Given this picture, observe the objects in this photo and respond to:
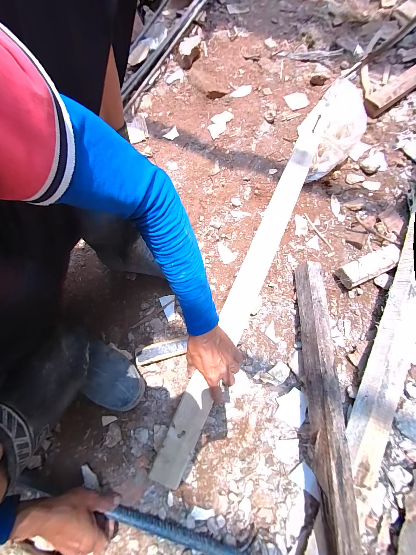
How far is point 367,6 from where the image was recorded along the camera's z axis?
0.86 meters

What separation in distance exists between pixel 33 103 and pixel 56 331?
33.3 centimetres

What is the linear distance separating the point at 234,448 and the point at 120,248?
482mm

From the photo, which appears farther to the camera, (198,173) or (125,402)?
(198,173)

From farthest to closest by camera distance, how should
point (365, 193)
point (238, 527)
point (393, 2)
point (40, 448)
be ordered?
point (393, 2), point (365, 193), point (40, 448), point (238, 527)

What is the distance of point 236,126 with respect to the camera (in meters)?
0.70

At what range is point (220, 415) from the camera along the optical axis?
46.6 centimetres

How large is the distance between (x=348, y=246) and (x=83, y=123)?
2.017 ft

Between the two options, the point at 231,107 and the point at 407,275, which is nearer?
the point at 407,275

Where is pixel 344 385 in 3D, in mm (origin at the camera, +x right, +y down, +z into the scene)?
(309, 243, 479)

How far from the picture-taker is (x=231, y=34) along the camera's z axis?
2.733 feet

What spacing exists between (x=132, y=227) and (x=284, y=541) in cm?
65.9

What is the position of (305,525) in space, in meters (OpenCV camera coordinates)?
(0.193, 0.495, 0.422)

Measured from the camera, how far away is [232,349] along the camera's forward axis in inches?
16.20

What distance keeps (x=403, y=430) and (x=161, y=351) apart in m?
0.54

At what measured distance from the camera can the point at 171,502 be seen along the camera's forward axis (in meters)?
0.42

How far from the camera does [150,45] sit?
0.81 meters

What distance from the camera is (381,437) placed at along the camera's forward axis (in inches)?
15.72

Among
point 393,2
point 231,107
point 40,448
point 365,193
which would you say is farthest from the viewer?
point 393,2

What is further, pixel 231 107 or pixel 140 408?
pixel 231 107

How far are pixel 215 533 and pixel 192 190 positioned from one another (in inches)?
30.55

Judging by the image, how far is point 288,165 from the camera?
0.58 m

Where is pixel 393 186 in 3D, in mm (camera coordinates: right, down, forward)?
(543, -268, 621)
